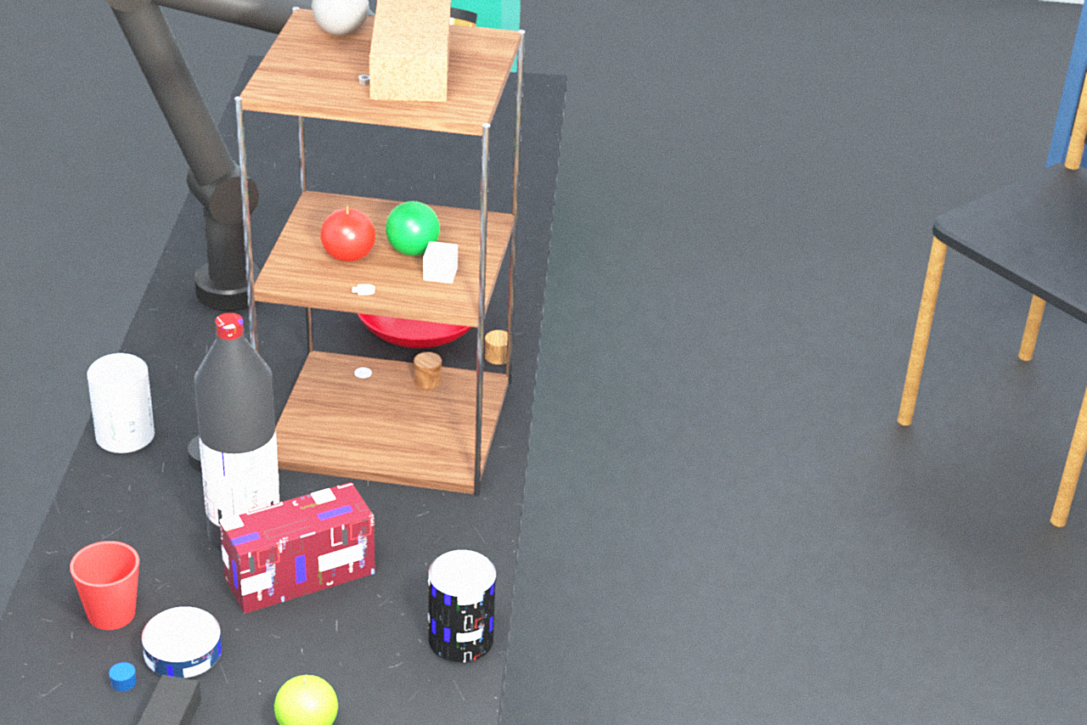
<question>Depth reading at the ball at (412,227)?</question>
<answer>215cm.</answer>
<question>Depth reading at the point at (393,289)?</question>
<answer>213cm.</answer>
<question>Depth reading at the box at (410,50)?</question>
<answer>196cm.</answer>
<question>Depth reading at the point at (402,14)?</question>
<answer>203cm.</answer>
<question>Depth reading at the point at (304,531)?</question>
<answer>203cm.</answer>
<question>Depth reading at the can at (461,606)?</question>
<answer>194cm.</answer>
